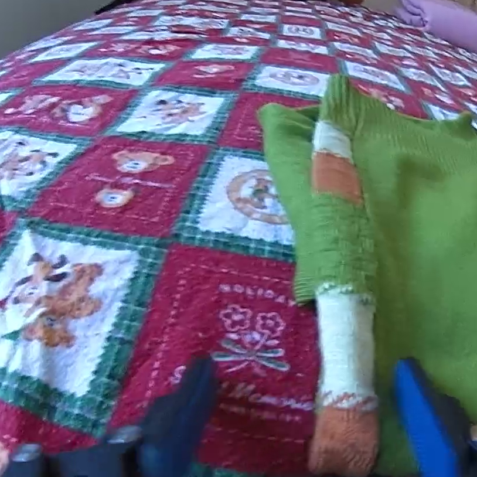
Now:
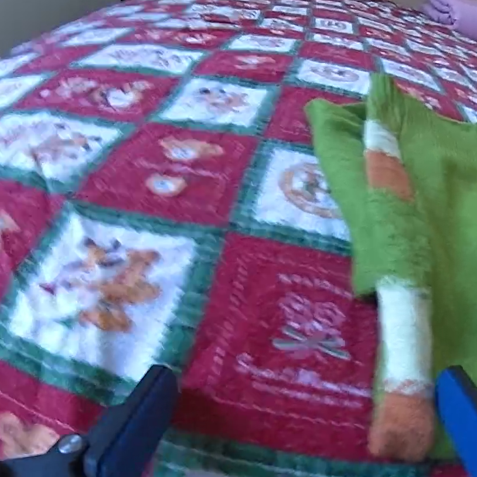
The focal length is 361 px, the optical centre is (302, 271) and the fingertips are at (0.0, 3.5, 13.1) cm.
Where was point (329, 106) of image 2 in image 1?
[282, 110]
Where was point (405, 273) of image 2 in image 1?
[345, 279]
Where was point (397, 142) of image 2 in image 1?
[350, 143]
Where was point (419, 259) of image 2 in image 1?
[362, 264]
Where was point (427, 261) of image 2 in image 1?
[371, 264]
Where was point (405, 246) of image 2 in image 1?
[346, 250]
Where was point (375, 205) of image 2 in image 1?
[319, 210]
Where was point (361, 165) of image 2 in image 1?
[308, 168]
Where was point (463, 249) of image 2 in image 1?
[418, 250]
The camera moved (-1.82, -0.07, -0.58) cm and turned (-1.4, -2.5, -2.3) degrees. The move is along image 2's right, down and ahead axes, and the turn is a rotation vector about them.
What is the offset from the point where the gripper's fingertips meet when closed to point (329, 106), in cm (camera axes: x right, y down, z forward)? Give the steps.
Match in image 1: (282, 110)
Lens distortion: too large to triangulate
Depth by eye: about 22.6 cm
Right of the camera: about 1.9 cm
Down from the camera: about -11.1 cm
From the fingertips = (right, down, depth) - fingertips = (1.9, -11.1, 22.6) - (0.0, 3.5, 13.1) = (1.9, -14.6, 9.5) cm
Between the fingers? no
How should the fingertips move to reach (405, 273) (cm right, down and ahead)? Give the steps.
Match in image 1: (345, 279)
Lens distortion: small
With the camera's turn undone = (345, 279) rotated by (1.4, 2.5, 2.3) degrees = (361, 272)
Parallax in x = 361 - 405 = -44 px
Pixels from centre = 361 - 302 = 59 px
Depth = (focal length * move right - pixels from centre * move ahead) / parallax = (361 * (-1.82) - 59 * (-0.58)) / (-44) = (-657.02 - (-34.22)) / (-44) = -622.8 / (-44) = 14.2 cm
Right of the camera: about 4.2 cm
Down from the camera: about 0.1 cm
From the fingertips = (right, down, depth) - fingertips = (4.2, 0.1, 14.2) - (0.0, 3.5, 13.1) = (4.2, -3.4, 1.1) cm
Between the fingers? no
